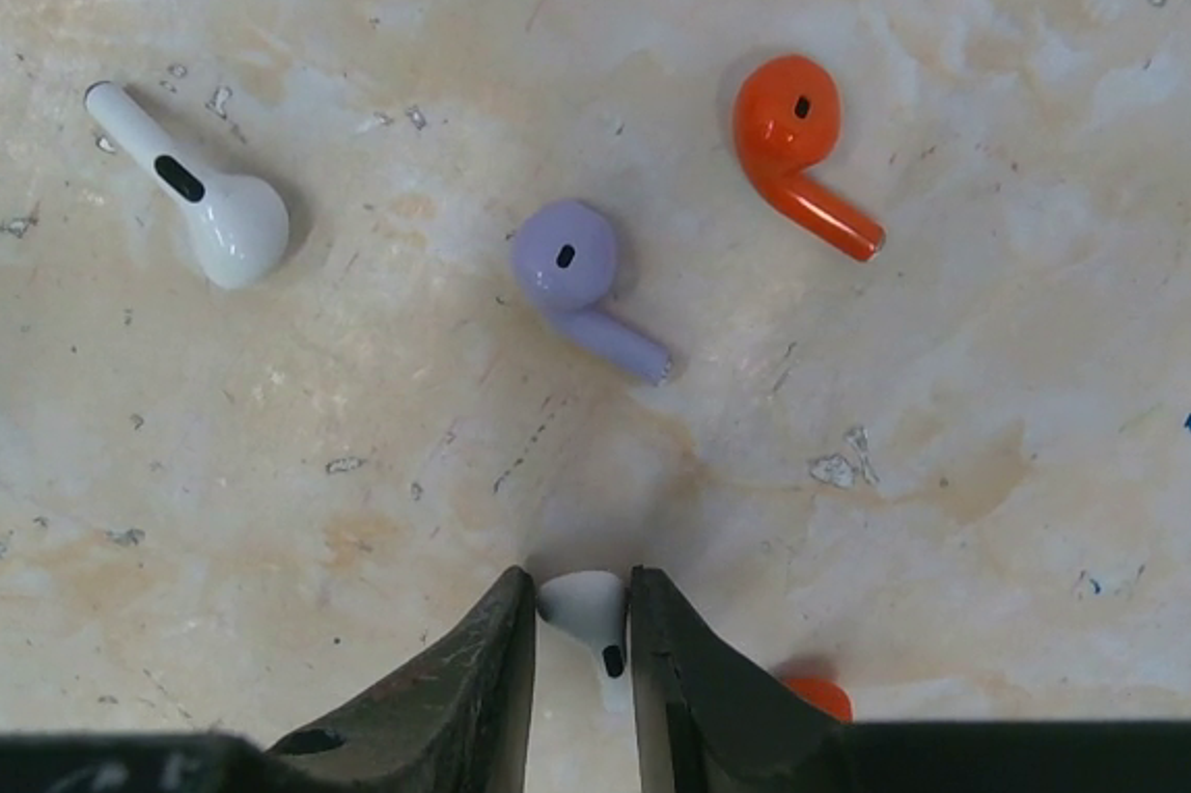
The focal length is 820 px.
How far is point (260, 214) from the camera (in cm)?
11.6
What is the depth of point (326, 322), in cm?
13.1
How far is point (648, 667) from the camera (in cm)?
11.0
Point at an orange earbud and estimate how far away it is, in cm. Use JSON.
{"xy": [785, 111], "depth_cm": 11.2}
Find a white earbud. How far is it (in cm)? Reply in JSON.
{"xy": [237, 214], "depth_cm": 11.4}
